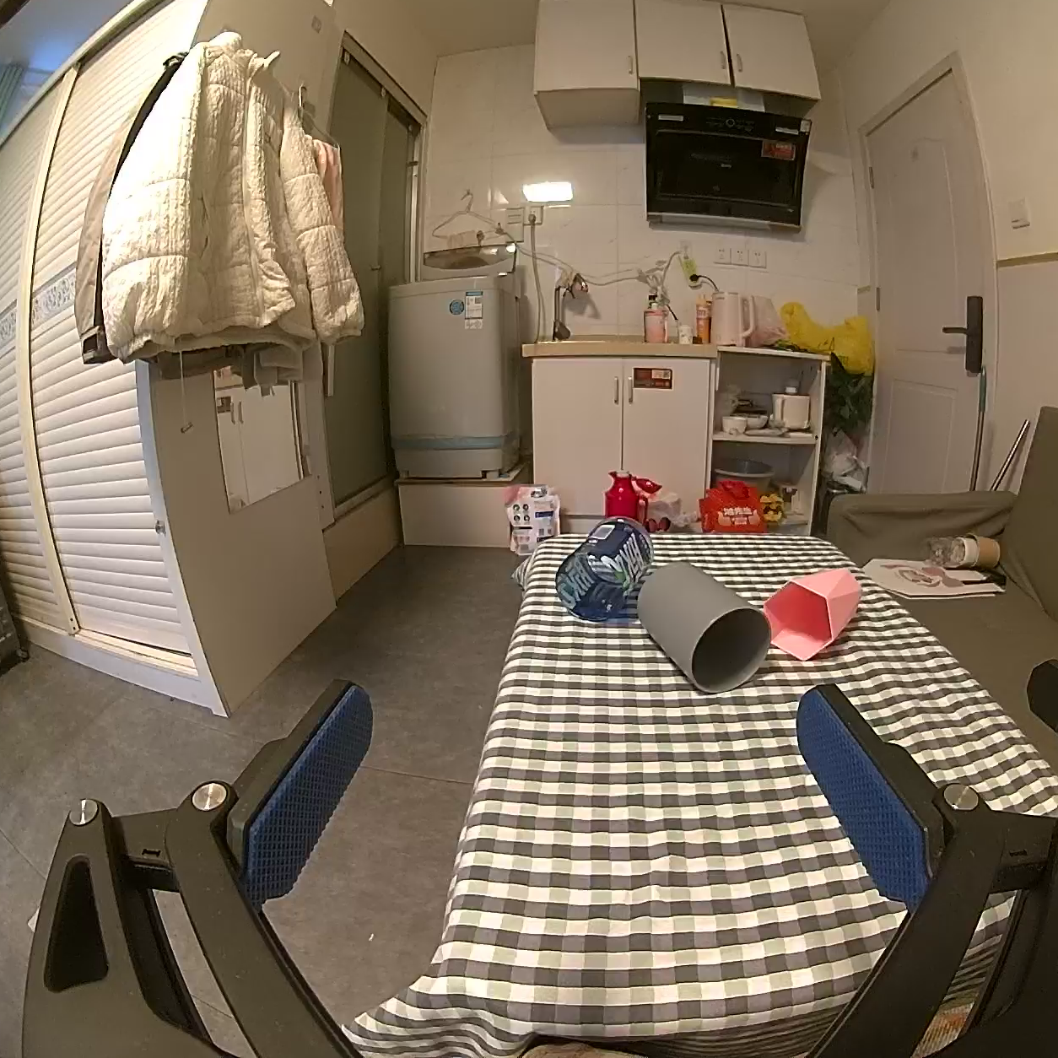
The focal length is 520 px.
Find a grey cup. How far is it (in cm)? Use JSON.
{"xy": [702, 625], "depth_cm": 34.7}
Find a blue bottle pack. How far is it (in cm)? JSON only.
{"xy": [599, 580], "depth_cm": 45.7}
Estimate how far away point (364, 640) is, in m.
1.38
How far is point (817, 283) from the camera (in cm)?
206.3
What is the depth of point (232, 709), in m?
1.00
